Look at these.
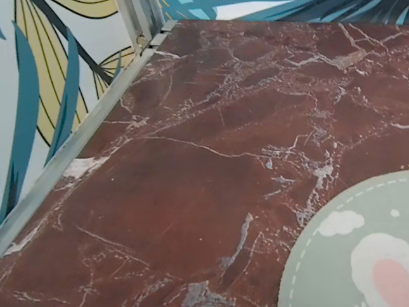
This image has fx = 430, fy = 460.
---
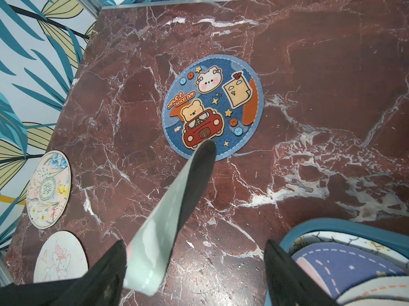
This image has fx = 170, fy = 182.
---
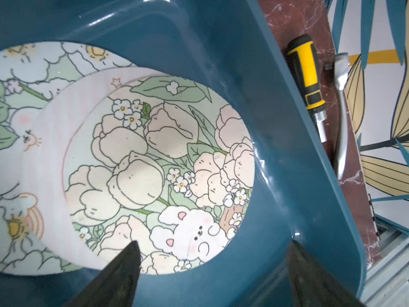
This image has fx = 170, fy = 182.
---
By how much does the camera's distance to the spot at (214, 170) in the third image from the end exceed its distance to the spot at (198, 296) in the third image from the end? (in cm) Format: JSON {"result_cm": 6.2}
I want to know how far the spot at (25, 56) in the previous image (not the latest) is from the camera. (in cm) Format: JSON {"result_cm": 40.4}
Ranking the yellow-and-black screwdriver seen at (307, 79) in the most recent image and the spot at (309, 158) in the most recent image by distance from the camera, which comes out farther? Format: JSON {"result": "yellow-and-black screwdriver seen at (307, 79) in the most recent image"}
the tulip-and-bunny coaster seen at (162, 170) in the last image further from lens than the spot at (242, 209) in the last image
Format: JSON {"result": false}
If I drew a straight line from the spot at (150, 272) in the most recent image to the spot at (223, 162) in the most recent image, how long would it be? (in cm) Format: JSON {"result_cm": 12.4}
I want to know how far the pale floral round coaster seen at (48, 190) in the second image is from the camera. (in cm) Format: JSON {"result_cm": 40.6}
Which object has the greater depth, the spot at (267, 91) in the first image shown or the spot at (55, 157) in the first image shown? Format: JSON {"result": "spot at (55, 157) in the first image shown"}
